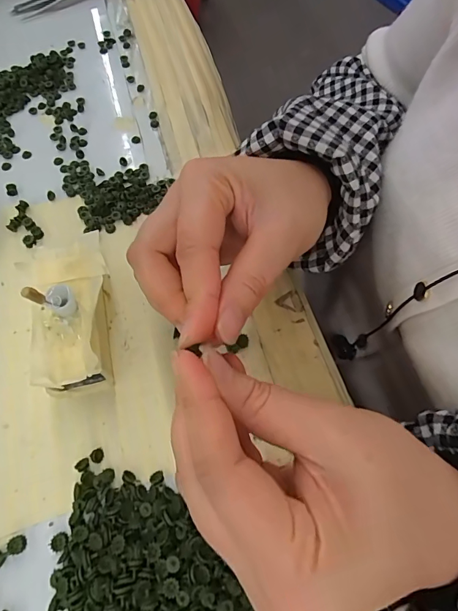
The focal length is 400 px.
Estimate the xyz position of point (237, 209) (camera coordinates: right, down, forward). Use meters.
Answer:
(0.003, -0.047, 0.189)

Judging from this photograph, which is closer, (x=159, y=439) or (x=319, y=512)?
(x=319, y=512)

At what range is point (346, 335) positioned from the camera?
330 mm

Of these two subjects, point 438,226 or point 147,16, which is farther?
point 147,16

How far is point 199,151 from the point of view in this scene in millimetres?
302

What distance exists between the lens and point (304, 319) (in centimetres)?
26.2

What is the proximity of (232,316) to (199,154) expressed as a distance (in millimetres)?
182

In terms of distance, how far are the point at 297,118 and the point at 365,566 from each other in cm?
19.4

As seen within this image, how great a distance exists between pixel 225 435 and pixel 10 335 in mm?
170

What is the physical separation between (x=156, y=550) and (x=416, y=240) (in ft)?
0.665

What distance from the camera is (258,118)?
6.739 ft

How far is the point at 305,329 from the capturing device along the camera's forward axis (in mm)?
261

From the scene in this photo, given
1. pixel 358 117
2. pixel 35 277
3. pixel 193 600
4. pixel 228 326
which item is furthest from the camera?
pixel 358 117

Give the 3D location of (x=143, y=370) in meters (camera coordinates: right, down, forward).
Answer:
(-0.052, 0.036, 0.246)

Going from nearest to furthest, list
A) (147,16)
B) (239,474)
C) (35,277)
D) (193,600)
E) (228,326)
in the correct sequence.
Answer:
(239,474) → (228,326) → (193,600) → (35,277) → (147,16)

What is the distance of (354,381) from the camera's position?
12.87 inches

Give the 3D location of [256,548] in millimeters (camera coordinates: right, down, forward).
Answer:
(7, 70, 135)

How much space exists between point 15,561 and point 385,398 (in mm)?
242

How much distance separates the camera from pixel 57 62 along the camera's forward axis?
1.061ft

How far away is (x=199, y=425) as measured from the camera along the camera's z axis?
0.146 metres

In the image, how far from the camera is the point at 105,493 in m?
0.218

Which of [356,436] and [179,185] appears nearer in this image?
[356,436]
